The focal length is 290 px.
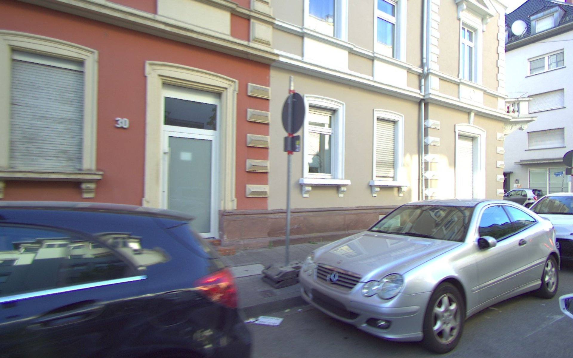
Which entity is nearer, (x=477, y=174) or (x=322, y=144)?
(x=322, y=144)

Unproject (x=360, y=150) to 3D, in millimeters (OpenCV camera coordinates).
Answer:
(2034, -822, 8258)

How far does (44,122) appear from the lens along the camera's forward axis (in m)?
4.79

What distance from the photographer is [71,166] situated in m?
4.68

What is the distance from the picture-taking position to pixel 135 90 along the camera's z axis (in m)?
5.30

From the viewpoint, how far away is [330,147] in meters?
7.93

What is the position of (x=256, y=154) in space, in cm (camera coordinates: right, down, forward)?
(-71, -56, 657)

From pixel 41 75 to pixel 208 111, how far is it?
3903mm

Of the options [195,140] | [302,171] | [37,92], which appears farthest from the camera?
[302,171]

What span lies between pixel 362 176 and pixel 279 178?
2692 mm

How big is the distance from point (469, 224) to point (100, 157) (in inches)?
223

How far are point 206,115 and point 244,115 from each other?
248 centimetres

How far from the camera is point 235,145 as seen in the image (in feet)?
20.8

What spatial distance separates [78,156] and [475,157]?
12344mm

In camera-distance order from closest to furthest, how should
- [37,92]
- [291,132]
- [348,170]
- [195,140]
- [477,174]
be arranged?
[291,132]
[37,92]
[195,140]
[348,170]
[477,174]

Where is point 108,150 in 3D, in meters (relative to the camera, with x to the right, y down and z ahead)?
(-3.13, -0.52, 5.10)

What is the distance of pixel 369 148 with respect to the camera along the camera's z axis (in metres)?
8.39

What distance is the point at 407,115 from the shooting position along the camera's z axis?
9342 mm

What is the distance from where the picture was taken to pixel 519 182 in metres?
22.9

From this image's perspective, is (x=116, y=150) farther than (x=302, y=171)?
No

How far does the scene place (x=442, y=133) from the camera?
994cm

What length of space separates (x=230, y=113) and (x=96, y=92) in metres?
2.38

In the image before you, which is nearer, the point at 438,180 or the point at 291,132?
the point at 291,132
